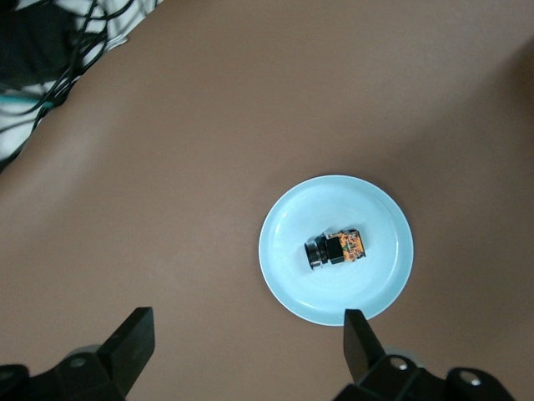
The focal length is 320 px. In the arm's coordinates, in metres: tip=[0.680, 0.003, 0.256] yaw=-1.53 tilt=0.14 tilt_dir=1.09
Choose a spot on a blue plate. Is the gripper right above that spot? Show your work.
Blue plate: at (329, 204)
Spot straight below the gripper: (285, 248)
Offset right in the picture: about 0.056 m
Offset up in the picture: about 0.056 m
Picture right, in the arm's axes = (cos(yaw), sin(yaw)) = (cos(-1.53), sin(-1.53)) = (0.041, -0.999)
Picture up, in the arm's axes = (-sin(yaw), cos(yaw)) = (0.999, 0.041)
Move = offset right * picture right + offset up * picture up = 0.056 * (0.041, -0.999) + 0.056 * (0.999, 0.041) = (0.058, -0.054) m
Goal = tip + move = (0.680, 0.003) + (0.058, -0.054) = (0.738, -0.051) m
Length of the move = sqrt(0.058^2 + (-0.054)^2) = 0.079 m
Lined up (within 0.02 m)? 0.079 >= 0.02, so no
